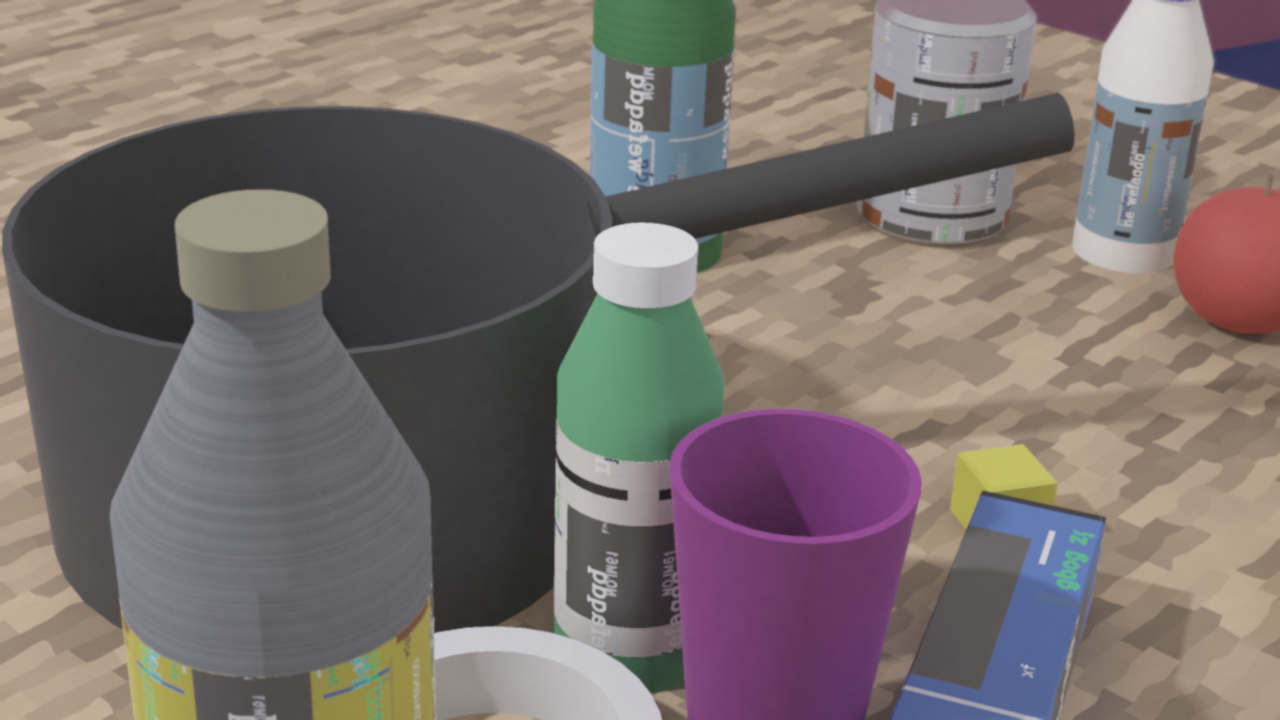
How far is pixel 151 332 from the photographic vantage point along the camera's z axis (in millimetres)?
717

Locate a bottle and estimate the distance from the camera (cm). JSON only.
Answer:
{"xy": [625, 449], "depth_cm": 55.1}

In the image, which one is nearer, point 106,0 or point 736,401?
point 736,401

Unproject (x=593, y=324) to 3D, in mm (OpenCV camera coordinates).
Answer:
(-14, -10, 551)

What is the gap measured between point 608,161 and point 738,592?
1.216 ft

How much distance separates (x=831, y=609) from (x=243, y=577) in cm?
18.1

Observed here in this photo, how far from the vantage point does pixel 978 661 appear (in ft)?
1.81

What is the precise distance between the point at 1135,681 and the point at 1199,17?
0.35 metres

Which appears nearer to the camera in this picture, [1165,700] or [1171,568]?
[1165,700]

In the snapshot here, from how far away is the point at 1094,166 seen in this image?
34.19 inches

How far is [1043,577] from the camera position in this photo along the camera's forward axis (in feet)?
1.94

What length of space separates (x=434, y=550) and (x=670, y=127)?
29.1 centimetres

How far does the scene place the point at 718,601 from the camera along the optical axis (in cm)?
50.9

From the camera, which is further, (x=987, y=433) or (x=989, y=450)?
(x=987, y=433)

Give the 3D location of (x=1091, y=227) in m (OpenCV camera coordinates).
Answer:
(0.211, -0.062, 0.879)

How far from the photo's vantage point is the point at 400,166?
0.72 m

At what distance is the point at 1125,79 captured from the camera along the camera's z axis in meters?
0.84

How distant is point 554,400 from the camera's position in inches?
23.74
